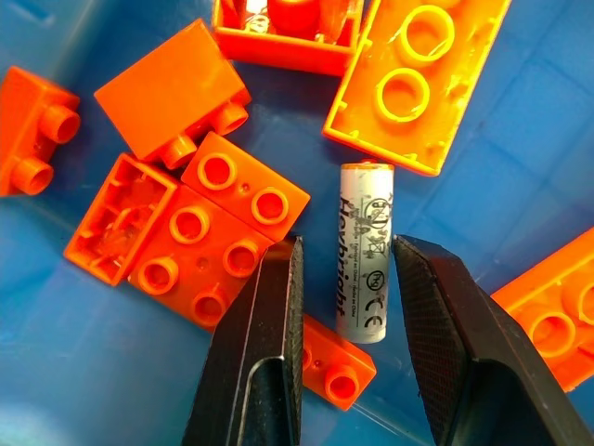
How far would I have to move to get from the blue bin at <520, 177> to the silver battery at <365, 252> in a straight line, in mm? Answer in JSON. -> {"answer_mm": 53}
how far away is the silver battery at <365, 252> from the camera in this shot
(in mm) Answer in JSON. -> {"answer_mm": 98}
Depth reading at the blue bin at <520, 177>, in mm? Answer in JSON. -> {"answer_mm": 108}
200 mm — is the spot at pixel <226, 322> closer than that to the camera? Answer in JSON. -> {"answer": true}
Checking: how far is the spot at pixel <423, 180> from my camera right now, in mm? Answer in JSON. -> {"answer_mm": 107}
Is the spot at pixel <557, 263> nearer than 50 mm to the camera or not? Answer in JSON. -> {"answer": false}
